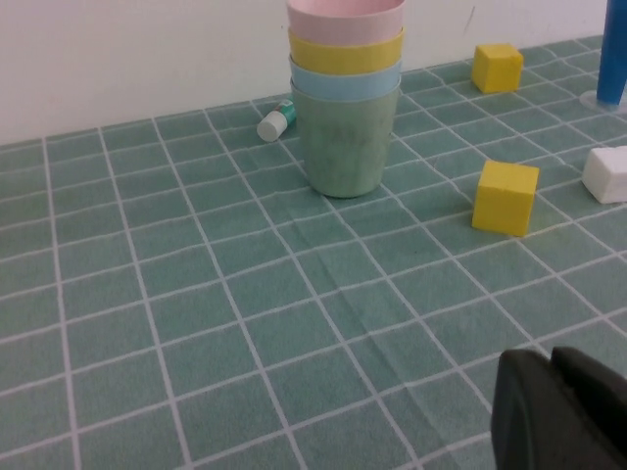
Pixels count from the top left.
1. Between pixel (90,395) and the green cup at (345,142), which is further from where the shot was taken?
The green cup at (345,142).
2. Measured from the camera, is the small white-and-green tube at (275,119) farther than the pink cup at (345,18)?
Yep.
3. Depth order question: does pixel (58,279) come after pixel (247,396) going away from the camera?
Yep.
4. How far does the camera sit from pixel (403,378) in mm?
About 315mm.
5. Estimate, in the real 3D scene, the distance from the pink cup at (345,18) to the green cup at (345,142). (Unit: mm)
About 86mm.
6. Who's closer to the camera, pixel (182,249) or pixel (95,158)?
Pixel (182,249).
7. distance the small white-and-green tube at (275,119) and pixel (403,378)
(Unit: mm)
About 294mm.
